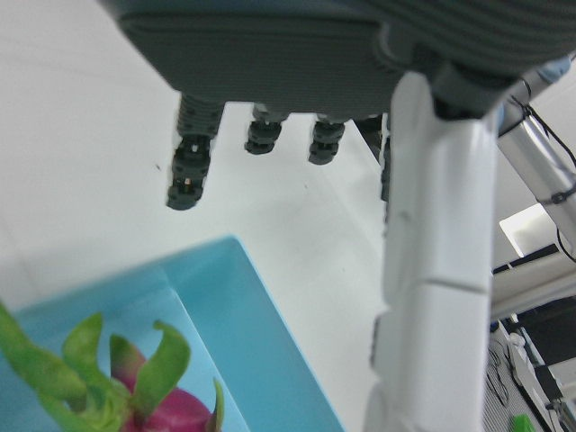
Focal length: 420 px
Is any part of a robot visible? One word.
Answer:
Yes
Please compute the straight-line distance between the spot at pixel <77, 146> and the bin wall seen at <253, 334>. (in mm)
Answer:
281 mm
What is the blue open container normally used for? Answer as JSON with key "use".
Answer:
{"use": "holding or storing items"}
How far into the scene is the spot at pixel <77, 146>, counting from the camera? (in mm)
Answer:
456 mm
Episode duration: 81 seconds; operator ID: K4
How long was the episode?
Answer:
The episode lasted 81 seconds.
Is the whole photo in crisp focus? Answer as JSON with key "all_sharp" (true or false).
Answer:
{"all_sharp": false}
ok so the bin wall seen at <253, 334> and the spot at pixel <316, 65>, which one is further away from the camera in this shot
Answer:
The bin wall seen at <253, 334>
